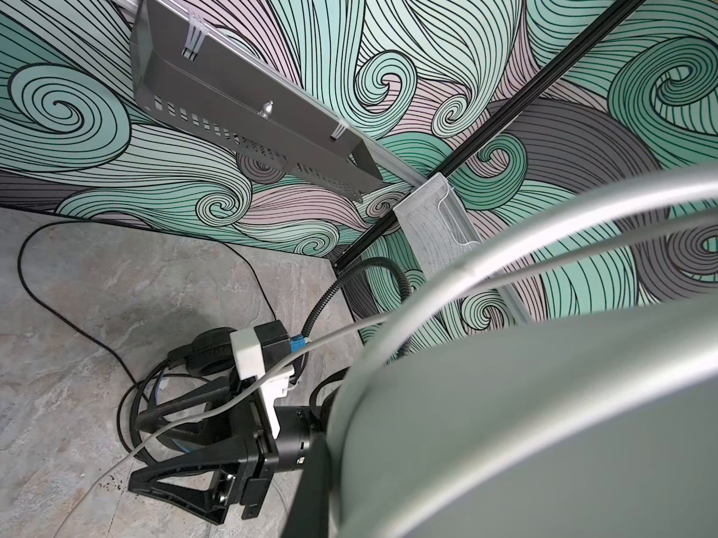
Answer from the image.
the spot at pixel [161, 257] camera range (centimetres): 60
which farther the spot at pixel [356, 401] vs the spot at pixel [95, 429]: spot at pixel [95, 429]
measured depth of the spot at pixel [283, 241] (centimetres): 88
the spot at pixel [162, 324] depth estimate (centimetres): 53
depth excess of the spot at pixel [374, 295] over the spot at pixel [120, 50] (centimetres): 61
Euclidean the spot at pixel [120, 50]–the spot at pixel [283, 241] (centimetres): 54
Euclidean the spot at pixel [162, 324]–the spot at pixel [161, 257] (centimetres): 14
